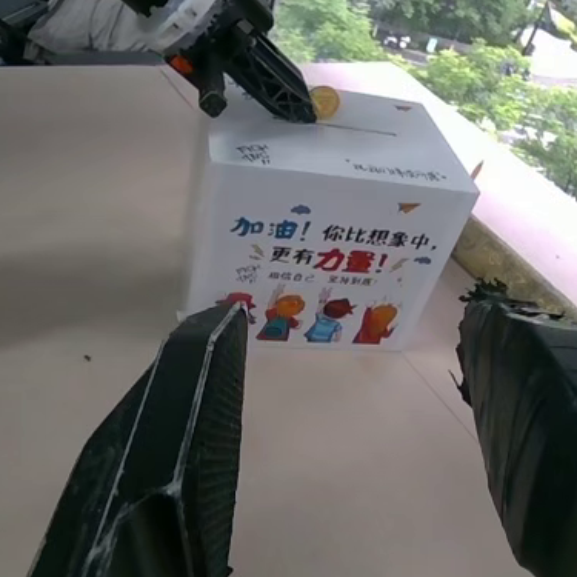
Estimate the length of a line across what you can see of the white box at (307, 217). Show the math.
True size ≈ 17.5 cm
Edges: (192, 210), (462, 228)
Size in the image = √((462 - 192)² + (228 - 210)²) = 271 px
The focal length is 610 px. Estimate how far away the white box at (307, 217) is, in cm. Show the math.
Depth = focal length × true size / size in the image = 610 × 17.5 / 271 = 39.4 cm
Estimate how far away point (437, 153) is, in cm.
40.7
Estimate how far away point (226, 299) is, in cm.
40.8
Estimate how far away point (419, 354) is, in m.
0.464
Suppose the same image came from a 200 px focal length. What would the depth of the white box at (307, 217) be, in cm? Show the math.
Depth = focal length × true size / size in the image = 200 × 17.5 / 271 = 12.9 cm
